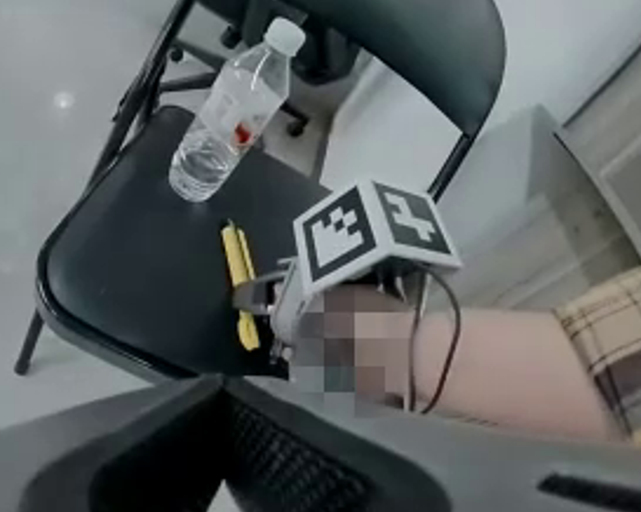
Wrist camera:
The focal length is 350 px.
Q1. What is the depth value of the surface at x=498, y=71 (mm)?
A1. about 460mm

Q2. Between the surface at x=498, y=71 and the surface at x=433, y=3, what's the distance (mm)?
A2. about 134mm

Q3. how far away is the surface at x=158, y=210 from the camera in this shot
Answer in mm.
A3. about 369mm

Q4. Estimate the distance that separates the surface at x=45, y=407 and the surface at x=226, y=297. Answer in mm.
A4. about 425mm

Q5. Distance of the surface at x=226, y=297 from camera < 200mm? Answer yes or no.
A5. no

